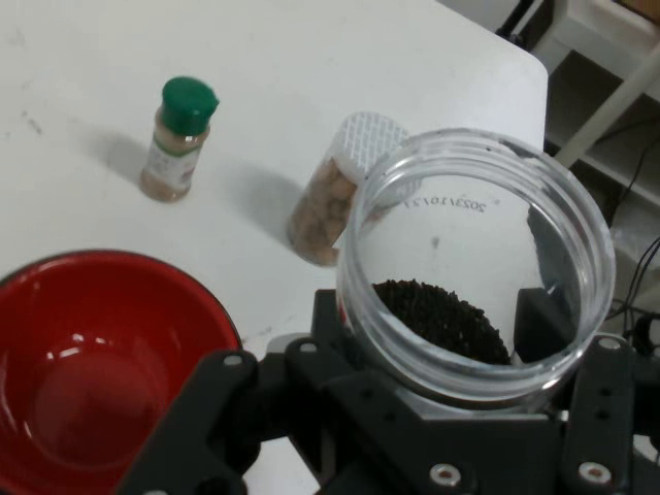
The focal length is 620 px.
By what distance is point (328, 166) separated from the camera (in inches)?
17.78

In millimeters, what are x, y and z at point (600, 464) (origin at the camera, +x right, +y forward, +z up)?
(42, 99, -34)

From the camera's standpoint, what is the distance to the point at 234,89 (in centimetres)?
58.7

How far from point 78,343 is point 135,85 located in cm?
25.2

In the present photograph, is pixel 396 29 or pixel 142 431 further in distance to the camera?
pixel 396 29

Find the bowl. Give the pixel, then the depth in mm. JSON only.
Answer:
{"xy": [98, 371], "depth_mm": 392}

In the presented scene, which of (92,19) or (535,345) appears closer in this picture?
(535,345)

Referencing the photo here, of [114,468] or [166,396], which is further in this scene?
[166,396]

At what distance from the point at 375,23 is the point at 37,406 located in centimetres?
55.9

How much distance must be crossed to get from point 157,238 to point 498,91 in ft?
1.560

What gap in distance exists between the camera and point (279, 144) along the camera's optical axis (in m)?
0.570

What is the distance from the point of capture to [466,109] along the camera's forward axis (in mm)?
710

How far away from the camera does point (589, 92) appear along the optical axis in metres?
1.501

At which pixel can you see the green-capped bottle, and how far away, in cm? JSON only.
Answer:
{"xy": [177, 138], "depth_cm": 43.2}

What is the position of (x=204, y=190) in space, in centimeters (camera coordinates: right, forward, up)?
(-10.3, 51.0, 4.6)

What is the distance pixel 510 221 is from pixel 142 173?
35.6 centimetres

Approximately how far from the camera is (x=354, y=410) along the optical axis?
0.109 metres

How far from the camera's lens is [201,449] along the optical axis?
108 mm

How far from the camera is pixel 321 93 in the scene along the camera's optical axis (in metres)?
0.631
